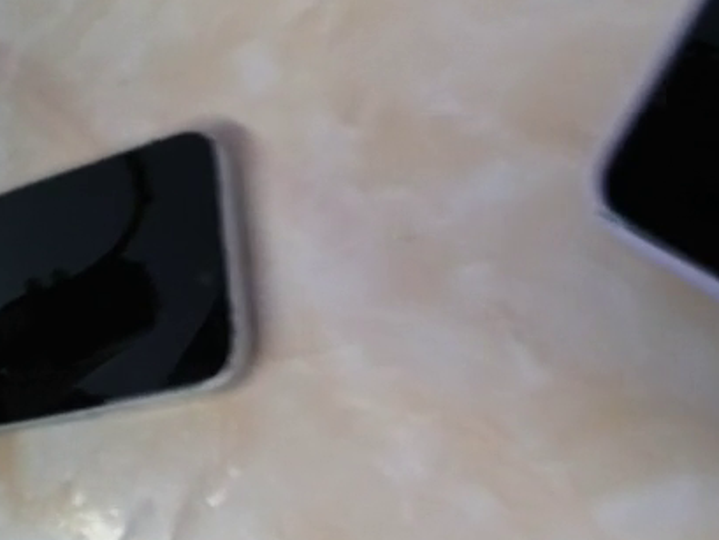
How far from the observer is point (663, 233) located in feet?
0.609

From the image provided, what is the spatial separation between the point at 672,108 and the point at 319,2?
0.104 meters

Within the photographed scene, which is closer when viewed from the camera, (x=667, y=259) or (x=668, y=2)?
(x=667, y=259)

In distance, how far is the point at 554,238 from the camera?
20.6 centimetres

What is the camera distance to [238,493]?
8.78 inches

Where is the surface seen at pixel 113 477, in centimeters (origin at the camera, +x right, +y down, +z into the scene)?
(-6.7, 5.6, 23.8)

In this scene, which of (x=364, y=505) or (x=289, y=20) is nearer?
(x=364, y=505)

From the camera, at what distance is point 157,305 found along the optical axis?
232 mm

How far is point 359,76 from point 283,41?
0.027 m

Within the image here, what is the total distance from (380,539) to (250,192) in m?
0.096

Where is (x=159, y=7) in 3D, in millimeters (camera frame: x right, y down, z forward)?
(-61, -80, 265)

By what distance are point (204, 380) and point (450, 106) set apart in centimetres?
9.2

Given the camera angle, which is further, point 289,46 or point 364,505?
point 289,46

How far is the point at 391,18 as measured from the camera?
234 millimetres

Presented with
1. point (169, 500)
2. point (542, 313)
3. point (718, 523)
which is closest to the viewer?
point (718, 523)

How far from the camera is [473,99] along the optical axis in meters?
0.220

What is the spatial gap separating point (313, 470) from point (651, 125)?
4.48 inches

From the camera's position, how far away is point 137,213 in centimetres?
24.1

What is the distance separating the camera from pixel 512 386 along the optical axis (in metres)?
0.203

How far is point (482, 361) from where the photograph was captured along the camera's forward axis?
207 millimetres

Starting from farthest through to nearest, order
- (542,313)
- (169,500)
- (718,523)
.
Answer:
(169,500)
(542,313)
(718,523)

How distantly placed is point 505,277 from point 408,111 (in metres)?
0.051

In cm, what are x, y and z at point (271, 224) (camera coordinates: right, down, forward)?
(-2.3, -1.2, 23.4)
